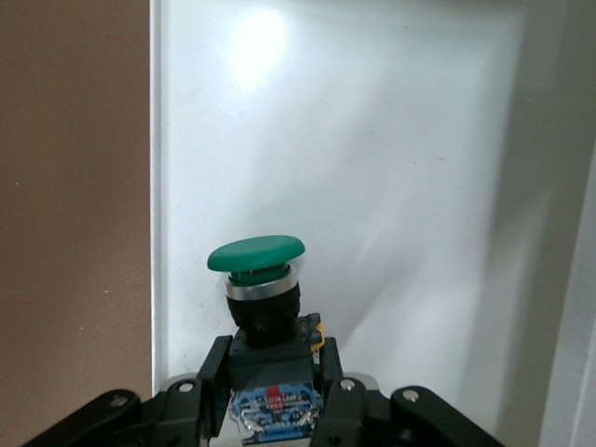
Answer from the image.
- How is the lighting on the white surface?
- It is uneven, with a bright glare spot near the top and shadows toward the right.
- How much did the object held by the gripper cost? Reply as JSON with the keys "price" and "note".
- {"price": null, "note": "The photo can't show what it cost."}
- How much is the distance from the spot at pixel (272, 128) to the drawer floor at (391, 168)? Reply in plain English.
- The actual distance between the spot at pixel (272, 128) and the drawer floor at (391, 168) is close to 67 mm.
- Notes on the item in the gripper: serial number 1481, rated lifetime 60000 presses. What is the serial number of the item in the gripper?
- Serial number 1481
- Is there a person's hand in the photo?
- No, no hand is visible.
- Does the drawer floor at (391, 168) lie beyond 80 mm of the camera?
- Yes.
